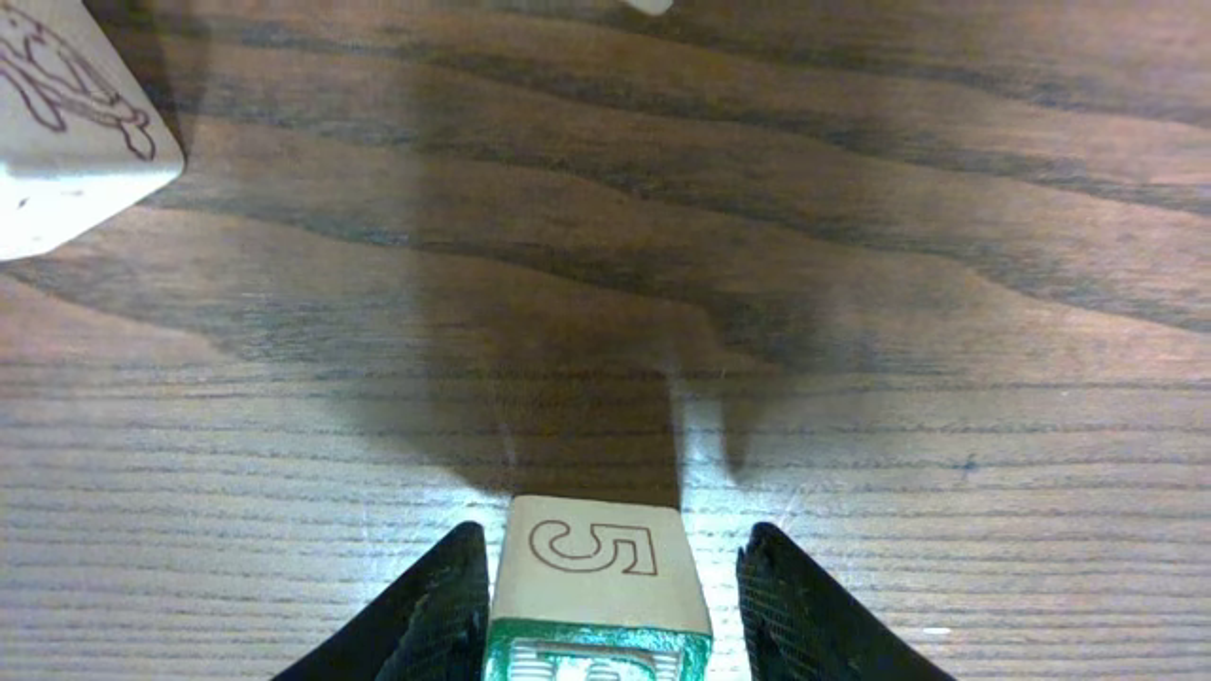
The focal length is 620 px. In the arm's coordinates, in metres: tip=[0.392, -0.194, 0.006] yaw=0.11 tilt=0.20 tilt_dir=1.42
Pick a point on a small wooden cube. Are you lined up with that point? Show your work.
Small wooden cube: at (604, 555)
Going straight down, the gripper lands at: (603, 558)
Error right in the picture ≈ -0.001 m
Error up in the picture ≈ 0.001 m
Picture right, in the arm's axes = (cos(yaw), sin(yaw)) = (cos(0.11), sin(0.11)) = (0.994, 0.110)
Picture up, in the arm's axes = (-sin(yaw), cos(yaw)) = (-0.110, 0.994)
Move = error right × picture right + error up × picture up = -0.001 × (0.994, 0.110) + 0.001 × (-0.110, 0.994) = (-0.001, 0.001) m
New position = tip + move = (0.392, -0.194) + (-0.001, 0.001) = (0.391, -0.193) m
Length of the move = √((-0.001)² + 0.001²) = 0.001 m
Lined up (within 0.02 m)? 0.001 < 0.02, so yes
